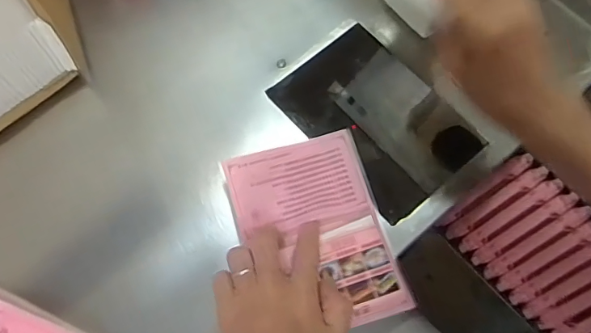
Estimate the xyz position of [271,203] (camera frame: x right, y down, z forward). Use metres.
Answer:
(-0.021, 0.032, 0.395)

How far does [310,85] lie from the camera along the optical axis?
616 mm

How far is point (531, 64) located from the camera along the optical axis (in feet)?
1.07

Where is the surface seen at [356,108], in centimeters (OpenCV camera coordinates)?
(8.2, -7.7, 61.8)

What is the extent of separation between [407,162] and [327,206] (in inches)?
8.66

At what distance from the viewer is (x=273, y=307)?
328mm

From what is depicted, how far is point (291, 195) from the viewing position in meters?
0.40

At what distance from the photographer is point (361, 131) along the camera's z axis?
0.60 m

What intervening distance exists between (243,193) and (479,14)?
22.3cm

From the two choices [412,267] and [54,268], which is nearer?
[54,268]

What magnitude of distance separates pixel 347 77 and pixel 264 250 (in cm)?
33.7

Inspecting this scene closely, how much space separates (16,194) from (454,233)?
47.8 cm

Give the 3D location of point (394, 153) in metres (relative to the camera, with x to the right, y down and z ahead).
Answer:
(0.127, -0.017, 0.599)

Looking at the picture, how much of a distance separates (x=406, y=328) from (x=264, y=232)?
0.28 metres

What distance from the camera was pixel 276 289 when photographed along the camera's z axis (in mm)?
333

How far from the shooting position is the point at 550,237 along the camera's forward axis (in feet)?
1.51

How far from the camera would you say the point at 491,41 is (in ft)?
1.06

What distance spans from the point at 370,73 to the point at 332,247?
0.30 metres

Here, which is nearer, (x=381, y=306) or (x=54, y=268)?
(x=381, y=306)

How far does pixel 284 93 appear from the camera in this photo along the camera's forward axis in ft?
1.66

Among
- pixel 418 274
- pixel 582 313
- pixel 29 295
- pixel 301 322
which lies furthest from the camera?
pixel 418 274

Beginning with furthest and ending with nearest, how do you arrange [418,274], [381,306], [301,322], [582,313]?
[418,274] → [582,313] → [381,306] → [301,322]

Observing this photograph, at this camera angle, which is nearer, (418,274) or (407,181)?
(407,181)
